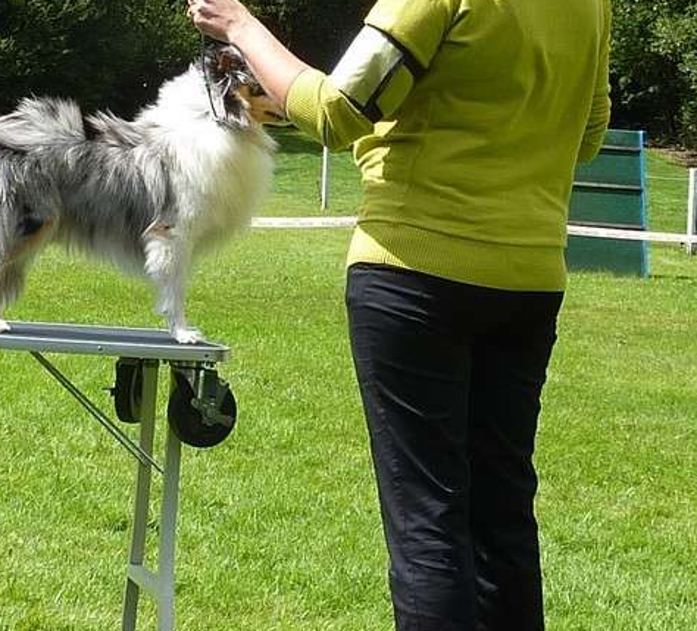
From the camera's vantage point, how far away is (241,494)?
624 cm

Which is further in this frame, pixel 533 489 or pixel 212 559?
pixel 212 559

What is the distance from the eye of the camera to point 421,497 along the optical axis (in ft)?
9.30

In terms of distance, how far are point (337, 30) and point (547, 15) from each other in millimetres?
43757

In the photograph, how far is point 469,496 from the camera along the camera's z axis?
3.03 meters

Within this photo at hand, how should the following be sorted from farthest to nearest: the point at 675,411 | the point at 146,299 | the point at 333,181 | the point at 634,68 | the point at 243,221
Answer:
the point at 634,68, the point at 333,181, the point at 146,299, the point at 675,411, the point at 243,221

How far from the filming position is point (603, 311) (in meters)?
12.6

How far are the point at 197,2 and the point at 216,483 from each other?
3672 mm

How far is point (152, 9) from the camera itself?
128 feet

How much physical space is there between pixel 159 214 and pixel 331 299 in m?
8.48

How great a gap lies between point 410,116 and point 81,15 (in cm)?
3353

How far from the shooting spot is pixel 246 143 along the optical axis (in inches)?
158

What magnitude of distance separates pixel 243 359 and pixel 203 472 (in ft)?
8.62

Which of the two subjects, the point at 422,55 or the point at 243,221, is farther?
the point at 243,221

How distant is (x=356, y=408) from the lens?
8.05 m

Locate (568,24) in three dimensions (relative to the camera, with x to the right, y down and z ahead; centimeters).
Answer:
(41, -54, 281)

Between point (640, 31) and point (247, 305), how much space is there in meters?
30.5

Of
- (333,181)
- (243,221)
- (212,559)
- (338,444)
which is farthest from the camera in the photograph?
(333,181)

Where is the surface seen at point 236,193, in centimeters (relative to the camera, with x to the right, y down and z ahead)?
(-31, -33, 409)

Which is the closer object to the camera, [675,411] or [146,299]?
[675,411]

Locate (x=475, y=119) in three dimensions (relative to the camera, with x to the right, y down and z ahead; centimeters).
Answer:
(23, -36, 276)

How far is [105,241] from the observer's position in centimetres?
419

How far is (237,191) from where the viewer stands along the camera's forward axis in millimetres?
4092
